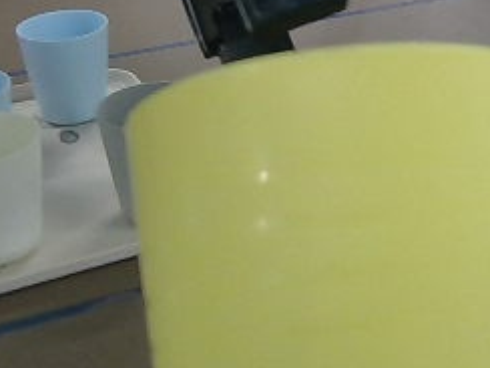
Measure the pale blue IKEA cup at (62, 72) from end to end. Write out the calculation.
Real size ~ 10.2 cm
Edges: (62, 11), (62, 123)
Size in pixels = 123 - 11 = 112 px
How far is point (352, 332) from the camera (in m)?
0.10
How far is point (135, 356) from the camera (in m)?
0.53
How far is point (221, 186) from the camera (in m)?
0.11
